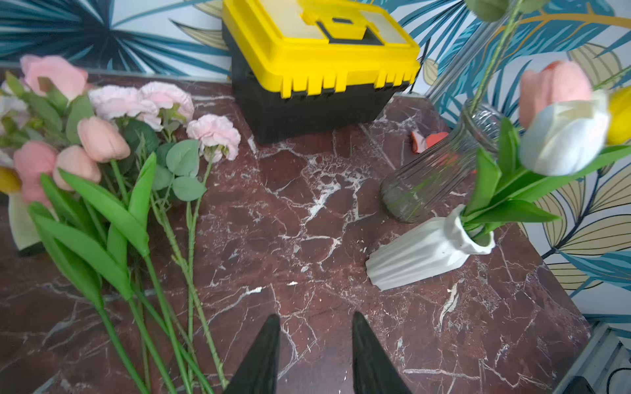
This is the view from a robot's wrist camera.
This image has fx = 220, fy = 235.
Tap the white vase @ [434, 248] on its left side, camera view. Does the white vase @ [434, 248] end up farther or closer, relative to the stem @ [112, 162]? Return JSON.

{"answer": "farther"}

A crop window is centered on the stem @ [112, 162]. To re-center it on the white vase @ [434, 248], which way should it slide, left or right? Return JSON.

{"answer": "right"}

